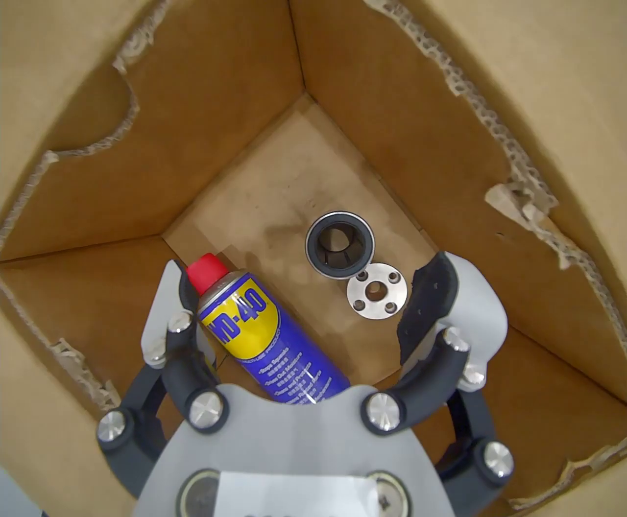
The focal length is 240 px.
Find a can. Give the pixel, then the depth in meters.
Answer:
[264,333], 0.202 meters

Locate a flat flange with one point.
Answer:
[376, 291]

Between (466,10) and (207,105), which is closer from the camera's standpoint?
(466,10)

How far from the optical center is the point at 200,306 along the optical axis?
0.207 meters

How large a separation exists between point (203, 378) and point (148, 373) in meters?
0.026

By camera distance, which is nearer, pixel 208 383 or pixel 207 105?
pixel 208 383

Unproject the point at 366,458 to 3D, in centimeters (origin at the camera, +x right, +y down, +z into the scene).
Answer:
(1.4, 4.6, 5.0)

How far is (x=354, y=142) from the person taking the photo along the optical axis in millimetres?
214

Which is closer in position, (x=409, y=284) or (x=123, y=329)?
(x=123, y=329)

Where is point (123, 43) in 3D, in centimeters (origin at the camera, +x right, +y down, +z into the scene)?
(-7.3, -8.5, 8.9)

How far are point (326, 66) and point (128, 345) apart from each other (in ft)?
0.742

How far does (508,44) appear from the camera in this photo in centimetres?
6.7

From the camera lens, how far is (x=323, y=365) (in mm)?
216

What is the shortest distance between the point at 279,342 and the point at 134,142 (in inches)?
7.00

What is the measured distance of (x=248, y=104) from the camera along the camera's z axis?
0.178m

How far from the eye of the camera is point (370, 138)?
175mm

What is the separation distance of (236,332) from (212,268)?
0.063m

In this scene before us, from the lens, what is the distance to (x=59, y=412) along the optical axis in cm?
11.8

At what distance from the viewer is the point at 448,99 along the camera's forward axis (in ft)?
0.267

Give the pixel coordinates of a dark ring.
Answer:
(340, 243)
